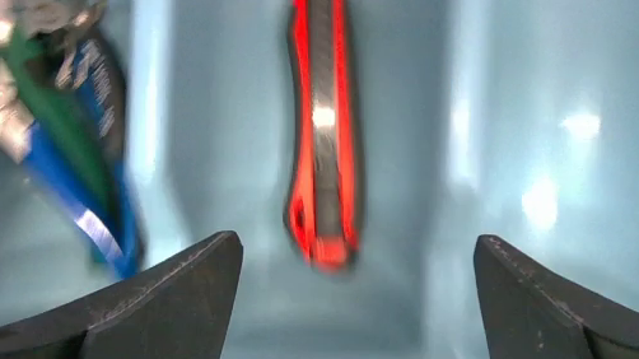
For someone looking through this camera's viewfinder, is the blue-handled pliers seen at [4, 124] on their right or left?
Answer:
Left.
Pushing the blue-handled pliers seen at [4, 124] from its right side in the image, would it travel toward the edge or the middle of the photo?
Answer:
The edge.
In a top-to-bottom list of what's in the photo, would the blue-handled pliers seen at [4, 124] be placed after the red-and-black utility knife seen at [323, 209]?
Answer:
No.
